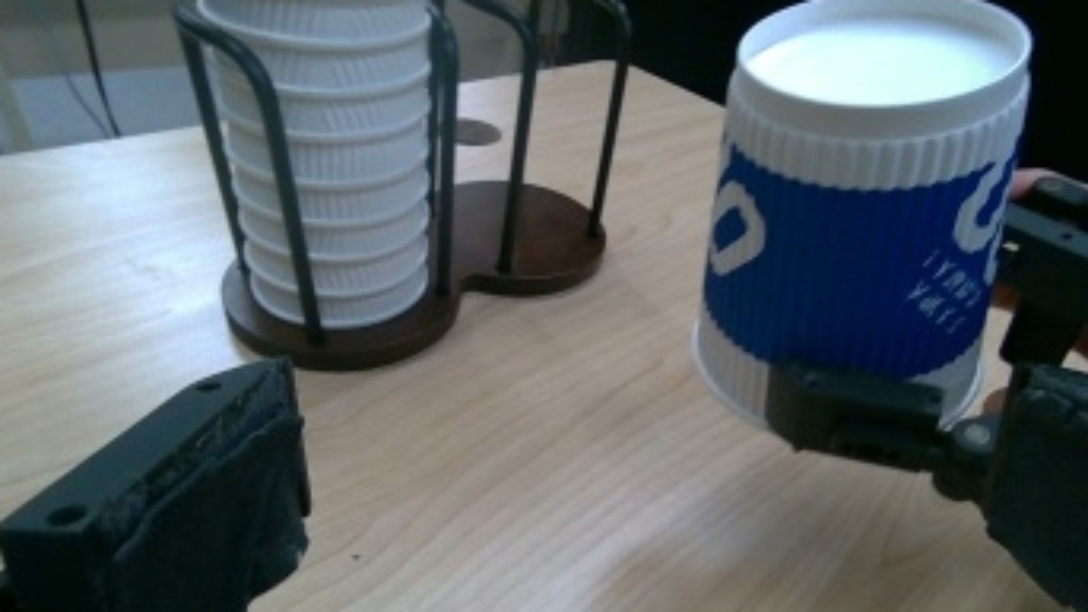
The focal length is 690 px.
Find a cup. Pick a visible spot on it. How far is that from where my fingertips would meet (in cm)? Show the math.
Where the fingertips would meet: pixel (635, 383), depth ≈ 11.2 cm
Cup: pixel (861, 195), depth ≈ 15.1 cm
Forward = object depth - fingertip depth = 15.1 - 11.2 = 3.9 cm
Right of the fingertips ≈ 5.3 cm
Down from the fingertips ≈ -4.1 cm
Straight-line distance = √(forward² + right² + down²) = √(3.9² + 5.3² + (-4.1)²) = 7.8 cm
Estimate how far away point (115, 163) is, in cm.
40.0
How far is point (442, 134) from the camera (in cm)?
27.9
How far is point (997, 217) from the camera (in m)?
0.163
